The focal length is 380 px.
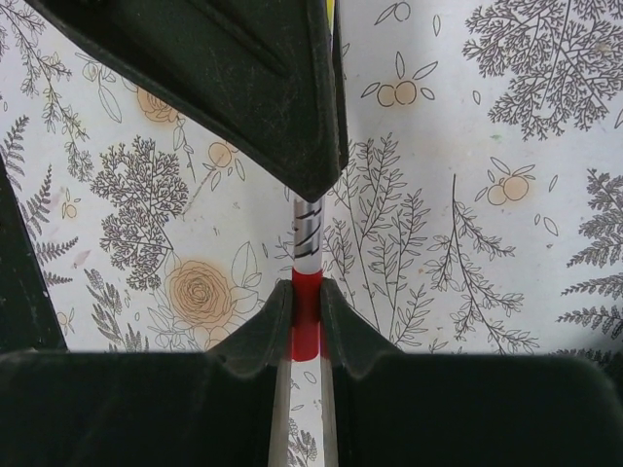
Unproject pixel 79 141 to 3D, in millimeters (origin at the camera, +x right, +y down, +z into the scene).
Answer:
(-126, -52, 206)

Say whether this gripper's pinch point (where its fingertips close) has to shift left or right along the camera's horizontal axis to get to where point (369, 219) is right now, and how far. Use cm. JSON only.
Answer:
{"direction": "right", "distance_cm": 2.8}

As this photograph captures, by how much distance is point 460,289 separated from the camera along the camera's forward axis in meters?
0.174

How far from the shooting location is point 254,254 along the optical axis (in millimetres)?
196

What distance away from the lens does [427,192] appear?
16.7 cm

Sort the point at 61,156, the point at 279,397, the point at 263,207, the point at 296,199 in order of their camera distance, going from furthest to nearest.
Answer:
the point at 61,156, the point at 263,207, the point at 296,199, the point at 279,397

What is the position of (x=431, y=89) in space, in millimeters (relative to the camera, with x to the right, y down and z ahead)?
(50, -62, 157)

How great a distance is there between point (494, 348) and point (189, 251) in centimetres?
15.9

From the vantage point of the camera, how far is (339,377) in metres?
0.063

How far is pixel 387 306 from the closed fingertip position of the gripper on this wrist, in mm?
54

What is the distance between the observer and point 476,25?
0.486ft

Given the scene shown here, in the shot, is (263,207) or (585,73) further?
(263,207)

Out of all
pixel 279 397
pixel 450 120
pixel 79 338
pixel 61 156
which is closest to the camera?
pixel 279 397

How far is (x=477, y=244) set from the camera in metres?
0.168

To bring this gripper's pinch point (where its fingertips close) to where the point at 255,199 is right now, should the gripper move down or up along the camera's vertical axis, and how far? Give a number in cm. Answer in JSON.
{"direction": "up", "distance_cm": 3.8}

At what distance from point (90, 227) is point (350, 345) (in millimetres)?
194

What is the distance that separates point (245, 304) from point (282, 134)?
123mm

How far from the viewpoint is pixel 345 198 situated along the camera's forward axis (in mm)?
177

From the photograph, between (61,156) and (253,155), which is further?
(61,156)

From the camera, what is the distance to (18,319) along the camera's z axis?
255mm

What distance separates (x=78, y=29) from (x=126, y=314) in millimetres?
181

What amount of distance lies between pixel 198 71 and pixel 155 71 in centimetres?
1.0

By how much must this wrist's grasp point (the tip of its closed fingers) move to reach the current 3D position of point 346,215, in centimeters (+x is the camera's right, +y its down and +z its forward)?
(1.7, -3.0, 3.0)

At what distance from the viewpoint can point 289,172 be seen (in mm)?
108

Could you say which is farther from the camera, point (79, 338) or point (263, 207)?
point (79, 338)

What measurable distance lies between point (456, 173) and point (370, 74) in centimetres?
5.6

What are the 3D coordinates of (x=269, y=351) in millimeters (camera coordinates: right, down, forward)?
(-9, 24, 79)
